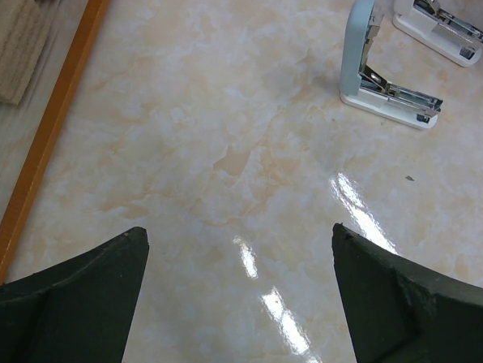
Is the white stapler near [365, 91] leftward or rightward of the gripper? Right
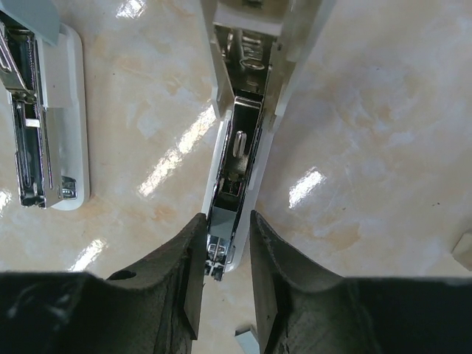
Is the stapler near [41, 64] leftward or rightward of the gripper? Left
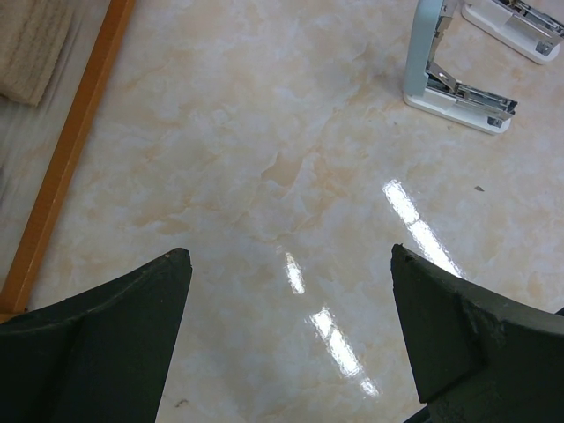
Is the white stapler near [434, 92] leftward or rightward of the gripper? Right
